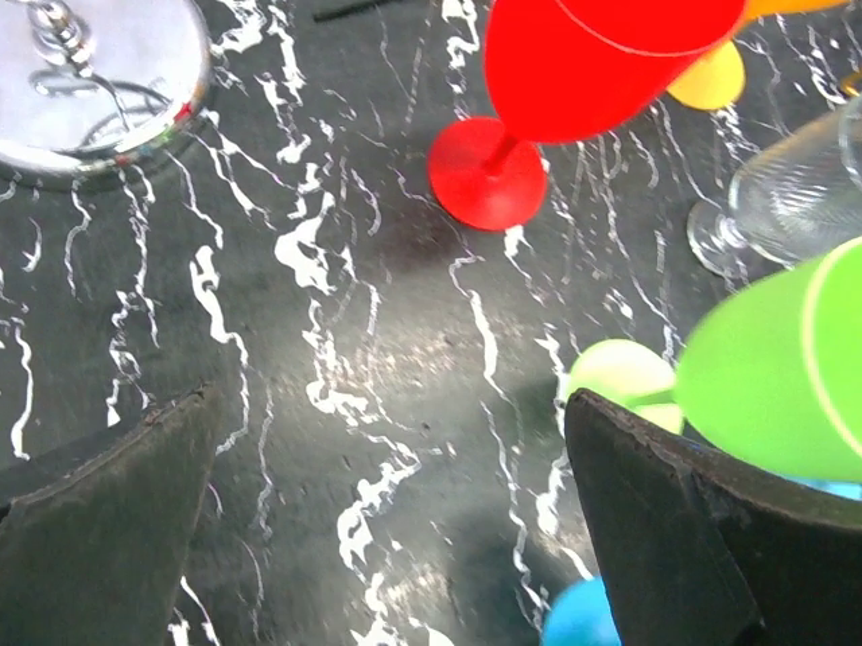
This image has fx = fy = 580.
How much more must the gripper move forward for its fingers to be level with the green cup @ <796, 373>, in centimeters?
About 2.0 cm.
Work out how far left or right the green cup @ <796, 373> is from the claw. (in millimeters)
124 mm right.
